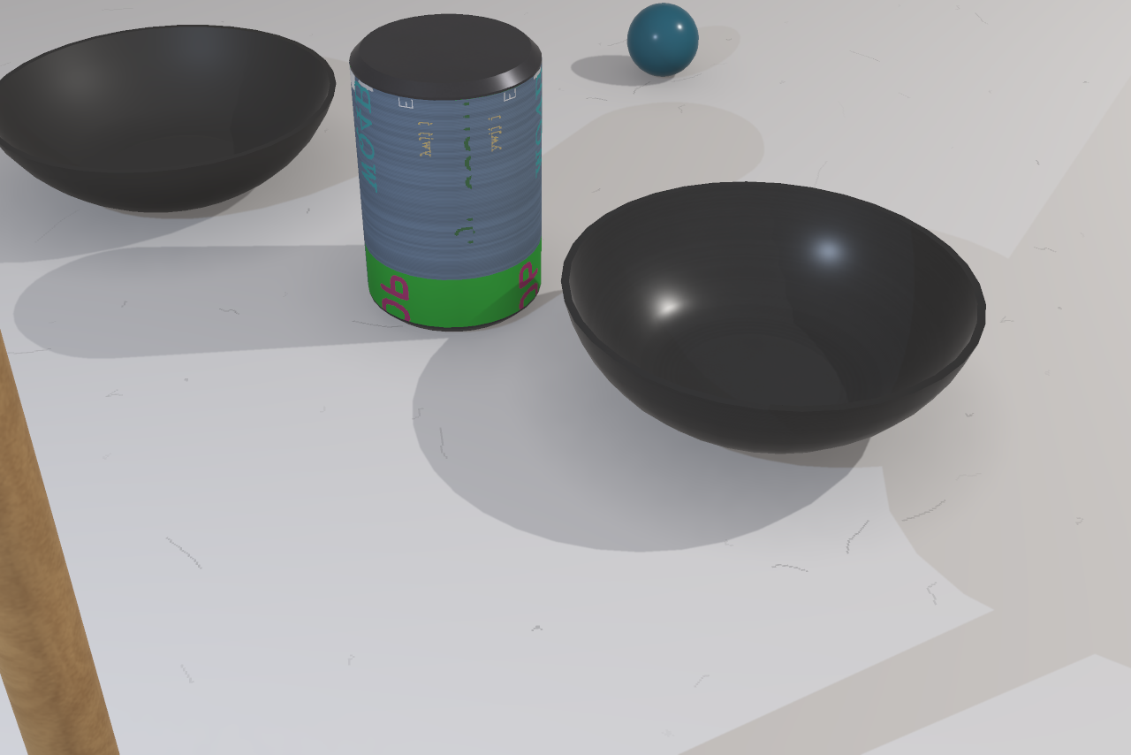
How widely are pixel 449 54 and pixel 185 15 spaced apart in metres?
0.375

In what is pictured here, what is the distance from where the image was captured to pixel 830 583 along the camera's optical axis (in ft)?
1.481

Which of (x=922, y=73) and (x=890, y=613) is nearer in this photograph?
(x=890, y=613)

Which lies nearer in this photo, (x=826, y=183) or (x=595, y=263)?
(x=595, y=263)

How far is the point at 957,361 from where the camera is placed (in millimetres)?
469

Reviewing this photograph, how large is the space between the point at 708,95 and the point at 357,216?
0.221 meters

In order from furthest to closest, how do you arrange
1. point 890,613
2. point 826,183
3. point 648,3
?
point 648,3 → point 826,183 → point 890,613

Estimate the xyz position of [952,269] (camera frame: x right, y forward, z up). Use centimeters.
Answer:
(14.8, 52.3, 4.1)

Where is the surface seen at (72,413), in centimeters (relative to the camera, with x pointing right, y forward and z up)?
(-18.6, 51.8, -1.4)

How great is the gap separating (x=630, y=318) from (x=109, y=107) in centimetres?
31.7

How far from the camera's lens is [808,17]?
843 mm

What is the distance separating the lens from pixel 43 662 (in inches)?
9.56

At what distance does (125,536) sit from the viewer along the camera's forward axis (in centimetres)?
46.5

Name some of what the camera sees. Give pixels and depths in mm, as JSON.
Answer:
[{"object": "can", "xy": [450, 169], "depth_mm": 516}]

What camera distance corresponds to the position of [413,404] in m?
0.525

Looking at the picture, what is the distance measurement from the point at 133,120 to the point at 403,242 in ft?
0.769

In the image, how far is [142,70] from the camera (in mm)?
705

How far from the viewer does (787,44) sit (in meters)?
0.808
